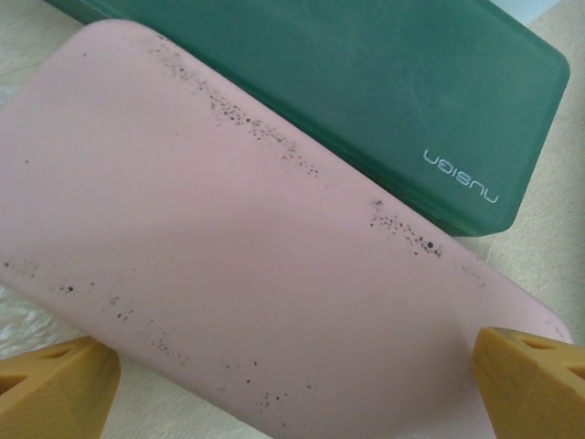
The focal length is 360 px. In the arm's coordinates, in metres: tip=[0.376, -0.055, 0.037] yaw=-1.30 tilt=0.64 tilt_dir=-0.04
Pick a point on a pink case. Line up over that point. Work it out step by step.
Pink case: pixel (256, 274)
Going straight down, the gripper lands at: (291, 347)
Offset right in the picture ≈ -0.011 m
Offset up in the picture ≈ 0.019 m
Picture right, in the arm's axes = (cos(yaw), sin(yaw)) = (cos(-1.30), sin(-1.30)) = (0.267, -0.964)
Picture up, in the arm's axes = (-sin(yaw), cos(yaw)) = (0.964, 0.267)
Move = offset right × picture right + offset up × picture up = -0.011 × (0.267, -0.964) + 0.019 × (0.964, 0.267) = (0.015, 0.016) m
Target = tip + move = (0.376, -0.055) + (0.015, 0.016) = (0.391, -0.039) m
Length of the move = √(0.015² + 0.016²) = 0.022 m
Lined up before the move (within 0.02 m)? 0.022 ≥ 0.02, so no
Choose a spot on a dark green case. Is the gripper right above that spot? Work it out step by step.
Dark green case: pixel (366, 101)
Going straight down, the gripper lands at: (291, 347)
Offset right in the picture ≈ 0.021 m
Offset up in the picture ≈ 0.069 m
Picture right, in the arm's axes = (cos(yaw), sin(yaw)) = (cos(-1.30), sin(-1.30)) = (0.267, -0.964)
Picture up, in the arm's axes = (-sin(yaw), cos(yaw)) = (0.964, 0.267)
Move = offset right × picture right + offset up × picture up = 0.021 × (0.267, -0.964) + 0.069 × (0.964, 0.267) = (0.072, -0.002) m
Target = tip + move = (0.376, -0.055) + (0.072, -0.002) = (0.448, -0.057) m
Length of the move = √(0.072² + (-0.002)²) = 0.072 m
Lined up (within 0.02 m)? 0.072 ≥ 0.02, so no
